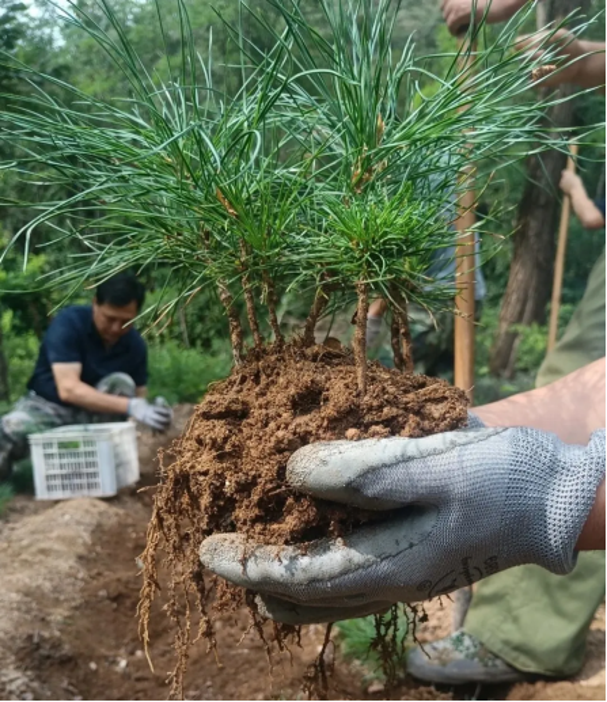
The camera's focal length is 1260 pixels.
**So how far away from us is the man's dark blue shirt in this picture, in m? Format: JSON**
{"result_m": 4.83}

